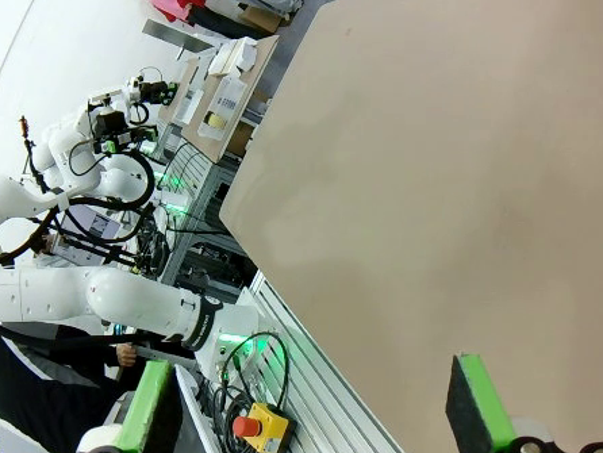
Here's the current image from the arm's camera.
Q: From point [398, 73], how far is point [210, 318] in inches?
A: 25.5
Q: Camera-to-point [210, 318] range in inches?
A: 41.3
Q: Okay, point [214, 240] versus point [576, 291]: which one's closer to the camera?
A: point [576, 291]
